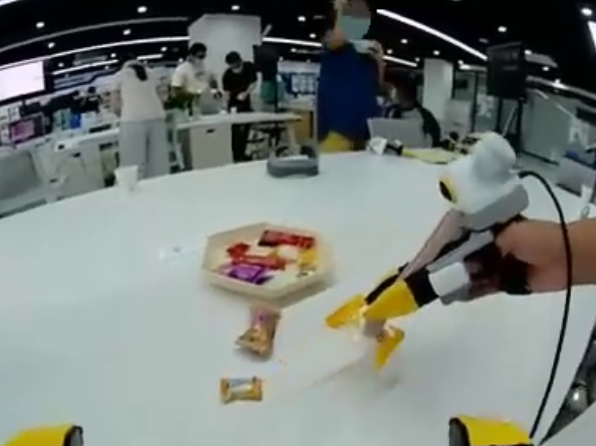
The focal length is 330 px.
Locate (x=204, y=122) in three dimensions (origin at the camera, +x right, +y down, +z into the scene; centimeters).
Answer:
(-81.8, -92.9, 284.4)

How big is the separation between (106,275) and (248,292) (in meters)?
0.256

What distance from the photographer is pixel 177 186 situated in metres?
0.943

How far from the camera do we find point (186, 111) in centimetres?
305.6

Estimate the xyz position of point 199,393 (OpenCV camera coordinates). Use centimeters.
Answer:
(-9.7, 16.9, 29.2)

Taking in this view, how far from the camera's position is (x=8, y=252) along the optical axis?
551 millimetres

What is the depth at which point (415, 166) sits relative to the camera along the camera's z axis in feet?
4.292

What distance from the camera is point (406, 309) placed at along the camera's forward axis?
10.52 inches

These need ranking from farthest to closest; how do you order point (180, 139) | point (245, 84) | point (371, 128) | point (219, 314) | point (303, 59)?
point (303, 59)
point (245, 84)
point (180, 139)
point (371, 128)
point (219, 314)

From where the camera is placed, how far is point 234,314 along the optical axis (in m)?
0.416

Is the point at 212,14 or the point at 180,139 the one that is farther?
the point at 212,14

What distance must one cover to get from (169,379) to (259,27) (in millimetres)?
6211

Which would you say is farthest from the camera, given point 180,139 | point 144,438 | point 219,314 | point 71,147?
point 180,139

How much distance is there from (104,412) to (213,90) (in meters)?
4.069

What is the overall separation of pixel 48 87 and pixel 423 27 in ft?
17.756

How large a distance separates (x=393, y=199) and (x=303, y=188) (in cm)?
24.9

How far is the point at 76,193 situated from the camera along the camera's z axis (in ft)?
7.102

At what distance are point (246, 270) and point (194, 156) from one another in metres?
2.558

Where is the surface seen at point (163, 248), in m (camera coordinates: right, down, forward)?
(-0.248, 0.043, 0.582)

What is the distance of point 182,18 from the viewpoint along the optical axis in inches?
192.09

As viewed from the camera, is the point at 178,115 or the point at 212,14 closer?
the point at 178,115

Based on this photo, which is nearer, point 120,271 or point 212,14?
point 120,271

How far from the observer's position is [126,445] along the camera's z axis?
0.730ft
